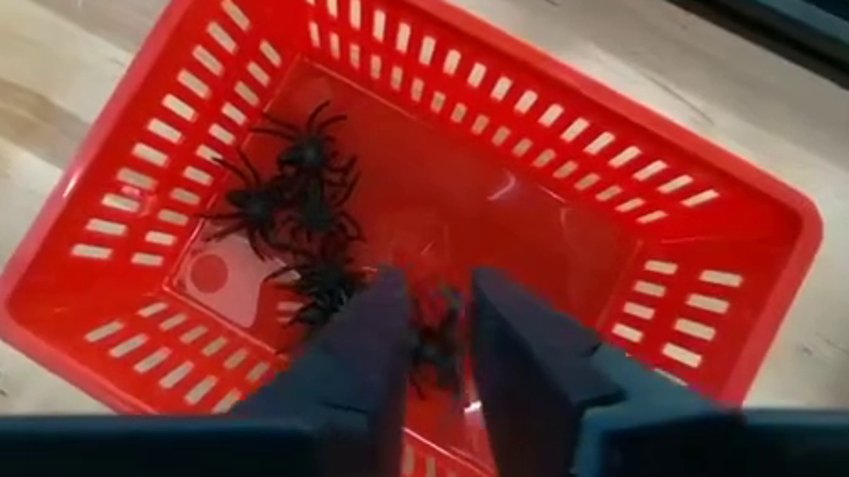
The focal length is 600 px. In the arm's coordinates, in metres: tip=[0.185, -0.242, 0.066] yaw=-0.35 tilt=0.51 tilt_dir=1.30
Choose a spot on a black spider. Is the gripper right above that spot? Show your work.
Black spider: at (436, 351)
Spot straight below the gripper: (436, 285)
Error right in the picture ≈ 0.000 m
Error up in the picture ≈ -0.019 m
Picture right, in the arm's axes = (cos(yaw), sin(yaw)) = (cos(-0.35), sin(-0.35)) = (0.939, -0.343)
Picture up, in the arm's axes = (-sin(yaw), cos(yaw)) = (0.343, 0.939)
Move = error right × picture right + error up × picture up = 0.000 × (0.939, -0.343) + (-0.019) × (0.343, 0.939) = (-0.007, -0.018) m
Goal = tip + move = (0.185, -0.242) + (-0.007, -0.018) = (0.178, -0.260) m
Length of the move = √((-0.007)² + (-0.018)²) = 0.019 m
Lined up (within 0.02 m)? 0.019 < 0.02, so yes
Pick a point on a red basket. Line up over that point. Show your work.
Red basket: at (249, 8)
Spot straight below the gripper: (436, 285)
Error right in the picture ≈ -0.049 m
Error up in the picture ≈ 0.074 m
Picture right, in the arm's axes = (cos(yaw), sin(yaw)) = (cos(-0.35), sin(-0.35)) = (0.939, -0.343)
Picture up, in the arm's axes = (-sin(yaw), cos(yaw)) = (0.343, 0.939)
Move = error right × picture right + error up × picture up = -0.049 × (0.939, -0.343) + 0.074 × (0.343, 0.939) = (-0.021, 0.086) m
Goal = tip + move = (0.185, -0.242) + (-0.021, 0.086) = (0.164, -0.156) m
Length of the move = √((-0.021)² + 0.086²) = 0.089 m
Lined up already (within 0.02 m)? 0.089 ≥ 0.02, so no
